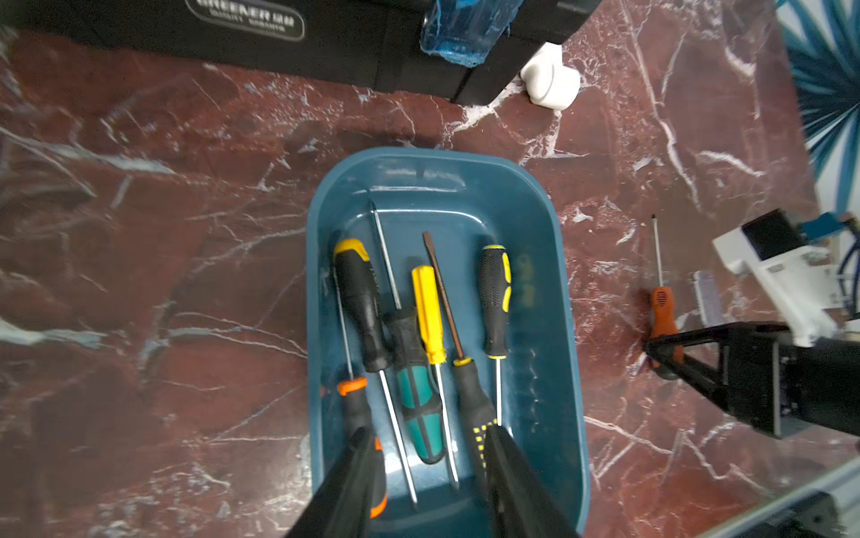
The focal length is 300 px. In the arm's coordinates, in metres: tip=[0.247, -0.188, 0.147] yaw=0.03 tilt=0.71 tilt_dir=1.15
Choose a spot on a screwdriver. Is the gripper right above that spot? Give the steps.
Screwdriver: pixel (354, 270)
Spot straight below the gripper: (368, 374)
Offset right in the image ~ -0.014 m
Offset up in the image ~ 0.065 m
Image right, in the arm's axes = (cos(yaw), sin(yaw)) = (cos(0.03), sin(0.03)) = (1.000, 0.030)
Image up, in the arm's axes = (-sin(yaw), cos(yaw)) = (-0.030, 1.000)
Move = offset right * image right + offset up * image up = -0.014 * (1.000, 0.030) + 0.065 * (-0.030, 1.000) = (-0.016, 0.065) m
Target = tip + move = (0.247, -0.188) + (-0.016, 0.065) = (0.231, -0.123) m
Length of the move = sqrt((-0.016)**2 + 0.065**2) = 0.067 m
Lined up (within 0.02 m)? 0.067 >= 0.02, so no
